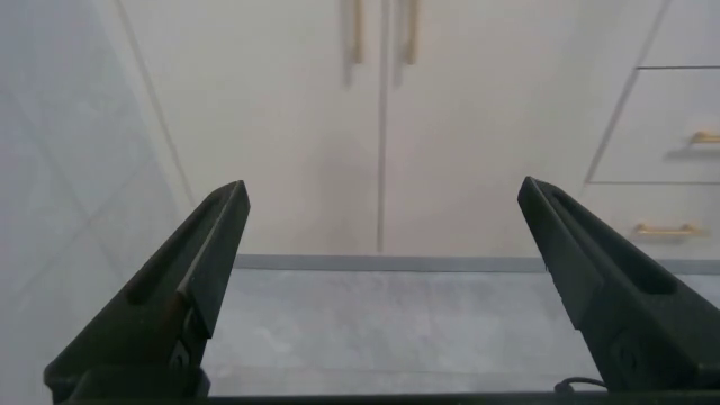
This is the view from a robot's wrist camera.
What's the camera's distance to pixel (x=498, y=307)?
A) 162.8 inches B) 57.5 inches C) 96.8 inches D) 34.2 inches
D
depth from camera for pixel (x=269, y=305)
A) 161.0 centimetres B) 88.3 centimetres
B
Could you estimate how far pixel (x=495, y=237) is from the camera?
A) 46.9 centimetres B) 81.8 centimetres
B
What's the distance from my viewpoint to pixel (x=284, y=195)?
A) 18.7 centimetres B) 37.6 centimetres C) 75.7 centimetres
C
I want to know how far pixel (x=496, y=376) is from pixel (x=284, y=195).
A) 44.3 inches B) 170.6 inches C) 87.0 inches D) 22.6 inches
D
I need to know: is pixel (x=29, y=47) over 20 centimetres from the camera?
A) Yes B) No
A
